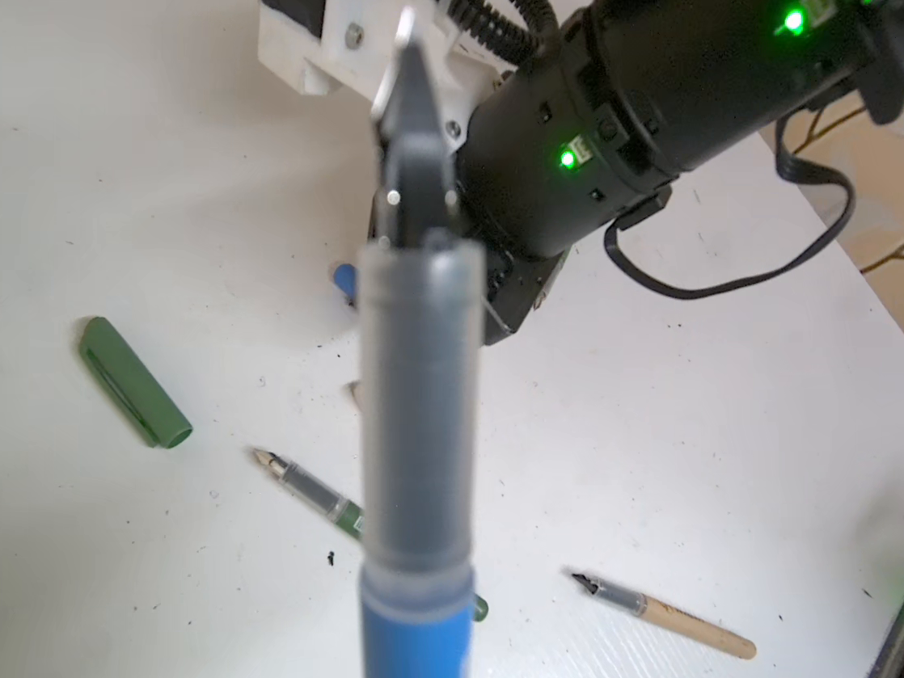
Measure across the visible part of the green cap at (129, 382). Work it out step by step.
Physical span ≈ 5.9 cm
Edge pixels: (86, 327), (177, 444)
Apparent span = √((177 - 86)² + (444 - 327)²) = 148 px
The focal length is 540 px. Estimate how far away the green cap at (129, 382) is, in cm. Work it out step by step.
Distance from the camera = focal length · physical span / apparent span = 540 · 5.9 / 148 = 21.5 cm
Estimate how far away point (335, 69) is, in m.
0.189
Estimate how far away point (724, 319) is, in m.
0.412
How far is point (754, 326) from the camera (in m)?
0.427
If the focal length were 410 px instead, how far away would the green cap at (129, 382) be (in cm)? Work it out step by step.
Distance from the camera = focal length · physical span / apparent span = 410 · 5.9 / 148 = 16.3 cm
